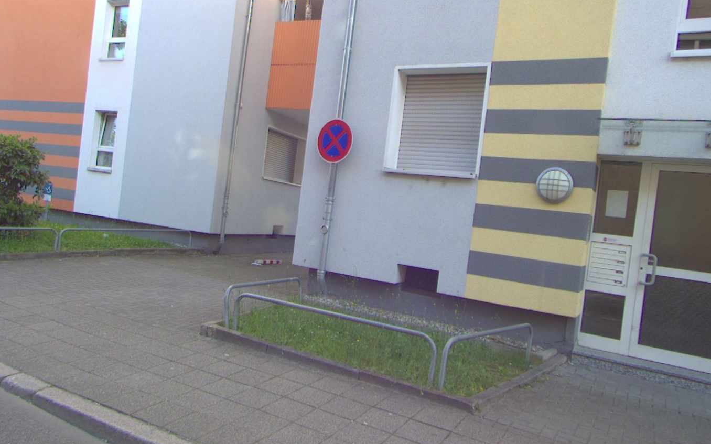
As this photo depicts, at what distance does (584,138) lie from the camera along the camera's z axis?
5805mm

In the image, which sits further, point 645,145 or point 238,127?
point 238,127

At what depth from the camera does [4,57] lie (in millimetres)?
14858

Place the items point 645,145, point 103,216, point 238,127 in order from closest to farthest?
point 645,145 → point 238,127 → point 103,216

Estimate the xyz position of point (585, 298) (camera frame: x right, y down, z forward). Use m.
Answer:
(2.69, 0.86, 6.14)

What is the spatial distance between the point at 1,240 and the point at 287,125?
7503mm

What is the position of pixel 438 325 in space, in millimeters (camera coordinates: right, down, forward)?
(1012, 1224, 6378)

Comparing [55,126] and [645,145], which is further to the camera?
[55,126]

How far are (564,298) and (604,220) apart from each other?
1029 mm

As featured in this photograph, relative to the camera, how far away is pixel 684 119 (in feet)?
17.9

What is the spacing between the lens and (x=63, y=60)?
13883mm

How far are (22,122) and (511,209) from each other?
14263 millimetres

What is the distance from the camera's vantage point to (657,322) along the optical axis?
19.1ft

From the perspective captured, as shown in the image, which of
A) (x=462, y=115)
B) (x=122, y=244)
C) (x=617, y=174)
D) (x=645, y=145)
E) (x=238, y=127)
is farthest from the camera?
(x=238, y=127)

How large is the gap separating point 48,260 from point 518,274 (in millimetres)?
7716

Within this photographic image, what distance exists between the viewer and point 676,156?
18.0 ft

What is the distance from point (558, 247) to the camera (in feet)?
19.4

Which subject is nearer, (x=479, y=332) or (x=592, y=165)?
(x=592, y=165)

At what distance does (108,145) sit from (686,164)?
12.9 m

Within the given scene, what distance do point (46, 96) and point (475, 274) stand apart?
43.7 feet

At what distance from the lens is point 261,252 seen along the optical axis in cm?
1405

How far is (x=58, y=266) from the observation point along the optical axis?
331 inches

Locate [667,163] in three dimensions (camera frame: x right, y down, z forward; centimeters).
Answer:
(344, -61, 583)
